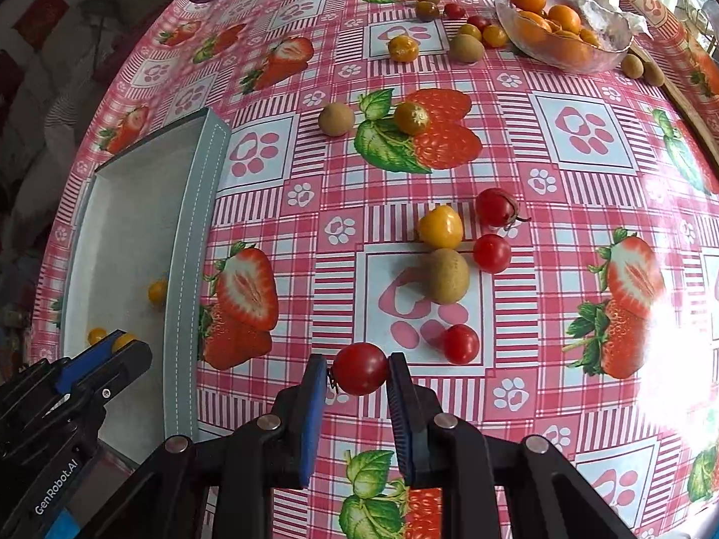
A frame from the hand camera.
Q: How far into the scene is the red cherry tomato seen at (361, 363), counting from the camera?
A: around 0.116 m
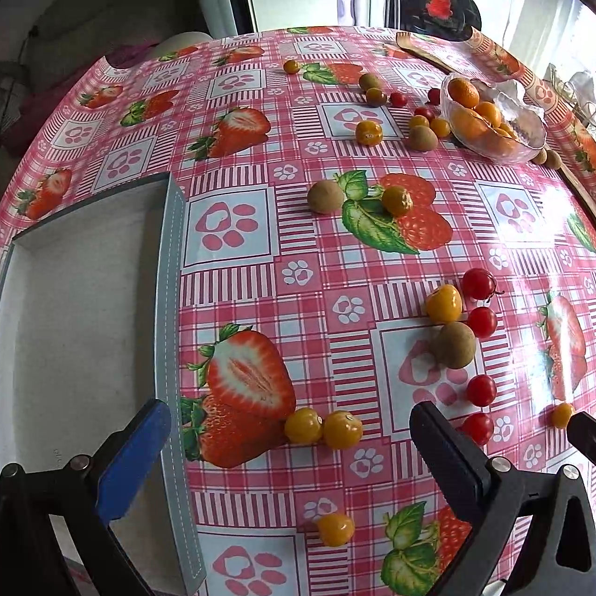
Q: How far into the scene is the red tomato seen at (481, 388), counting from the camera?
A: around 0.138 m
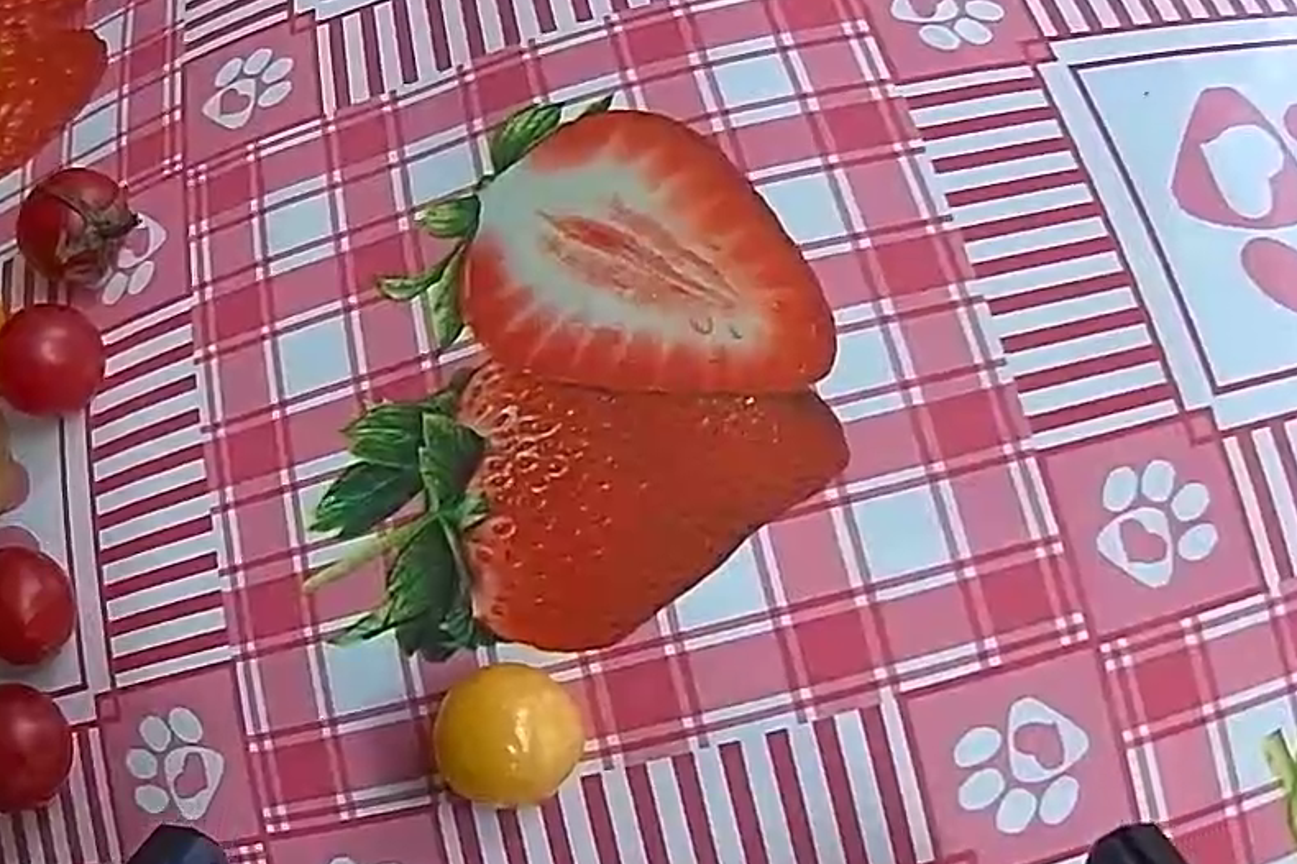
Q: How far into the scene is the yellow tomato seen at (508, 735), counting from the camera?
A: around 0.126 m
